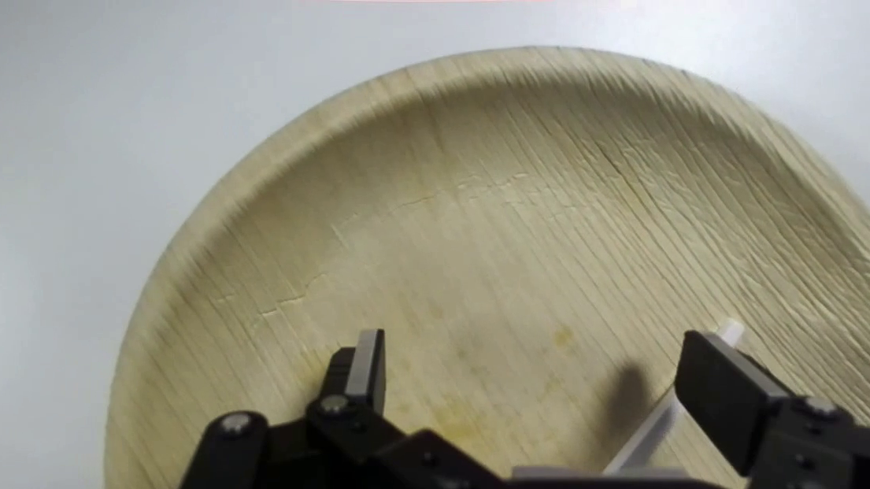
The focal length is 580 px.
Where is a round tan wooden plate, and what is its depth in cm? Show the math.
Position in the image: (534, 205)
Edge pixels: (124, 342), (860, 204)
Size in pixels = √((860 - 124)² + (342 - 204)²) = 749 px
Physical size ≈ 21.2 cm
Distance from the camera = focal length × physical size / size in pixels = 580 × 21.2 / 749 = 16.4 cm
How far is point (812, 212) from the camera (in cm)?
16.8
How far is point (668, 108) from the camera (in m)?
0.165
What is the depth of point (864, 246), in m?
0.165
